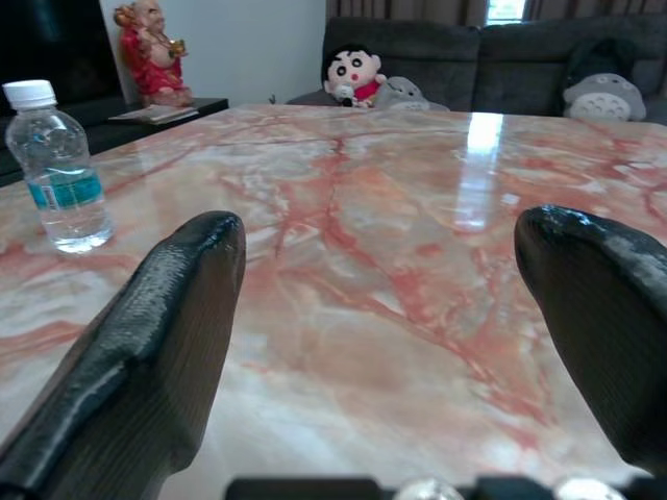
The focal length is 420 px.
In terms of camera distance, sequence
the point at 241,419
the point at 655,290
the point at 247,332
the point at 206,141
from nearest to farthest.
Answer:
1. the point at 655,290
2. the point at 241,419
3. the point at 247,332
4. the point at 206,141

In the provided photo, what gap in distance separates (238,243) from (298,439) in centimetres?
13.5

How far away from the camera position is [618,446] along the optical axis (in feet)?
0.23

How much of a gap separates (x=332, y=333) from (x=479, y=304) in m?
0.10

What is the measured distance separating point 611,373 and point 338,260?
0.871 ft

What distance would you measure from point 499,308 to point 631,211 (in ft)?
0.79

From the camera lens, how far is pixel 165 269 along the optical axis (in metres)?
0.07

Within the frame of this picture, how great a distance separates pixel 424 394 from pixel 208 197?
0.33 meters

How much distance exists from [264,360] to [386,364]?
0.07m

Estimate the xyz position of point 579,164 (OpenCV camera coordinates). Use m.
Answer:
(0.319, -0.105, 0.542)

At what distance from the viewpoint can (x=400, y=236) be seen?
36.9cm

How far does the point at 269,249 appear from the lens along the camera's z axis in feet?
1.15

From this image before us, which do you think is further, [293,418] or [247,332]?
[247,332]

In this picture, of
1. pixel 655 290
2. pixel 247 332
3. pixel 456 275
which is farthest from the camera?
pixel 456 275

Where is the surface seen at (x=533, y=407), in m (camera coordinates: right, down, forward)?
(0.099, 0.080, 0.208)

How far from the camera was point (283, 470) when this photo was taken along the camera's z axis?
18.1 centimetres

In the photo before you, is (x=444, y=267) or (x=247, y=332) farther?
(x=444, y=267)

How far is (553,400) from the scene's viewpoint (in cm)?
21.2

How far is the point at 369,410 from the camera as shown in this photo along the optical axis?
20.7 centimetres

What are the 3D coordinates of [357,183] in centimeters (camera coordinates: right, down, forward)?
(2.9, -7.1, 48.4)

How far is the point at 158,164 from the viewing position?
57.6 cm

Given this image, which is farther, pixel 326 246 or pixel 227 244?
pixel 326 246

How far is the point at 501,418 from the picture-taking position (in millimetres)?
203
